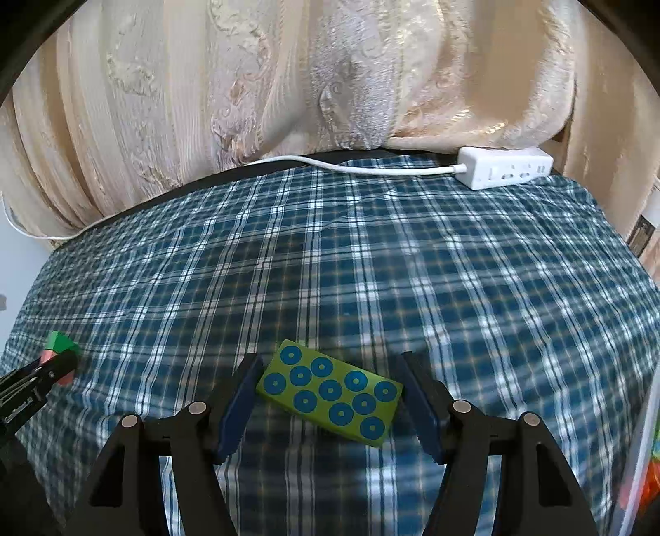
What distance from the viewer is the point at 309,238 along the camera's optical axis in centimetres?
20.9

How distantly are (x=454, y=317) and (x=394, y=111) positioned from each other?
23.7cm

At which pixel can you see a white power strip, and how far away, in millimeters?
(505, 166), 222 millimeters

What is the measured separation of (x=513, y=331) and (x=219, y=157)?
0.41 m

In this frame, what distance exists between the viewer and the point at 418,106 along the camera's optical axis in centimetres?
25.5

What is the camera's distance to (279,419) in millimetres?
119

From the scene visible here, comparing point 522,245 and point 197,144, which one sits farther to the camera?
point 197,144

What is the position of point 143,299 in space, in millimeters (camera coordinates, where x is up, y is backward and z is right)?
(-9, -188, -174)

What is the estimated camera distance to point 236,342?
0.15m

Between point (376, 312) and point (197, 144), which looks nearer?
point (376, 312)

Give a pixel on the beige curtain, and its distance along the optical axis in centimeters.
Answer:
[289, 82], 21.1 centimeters

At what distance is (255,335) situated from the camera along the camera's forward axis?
0.509 ft

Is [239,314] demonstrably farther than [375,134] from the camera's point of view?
No

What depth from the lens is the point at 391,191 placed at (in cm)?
24.3

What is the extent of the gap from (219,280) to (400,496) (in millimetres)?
191

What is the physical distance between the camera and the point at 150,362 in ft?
0.48

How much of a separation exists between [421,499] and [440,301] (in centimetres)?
11.9

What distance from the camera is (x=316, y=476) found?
0.320ft

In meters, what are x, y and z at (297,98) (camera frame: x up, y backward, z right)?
(0.222, -0.230, -0.040)
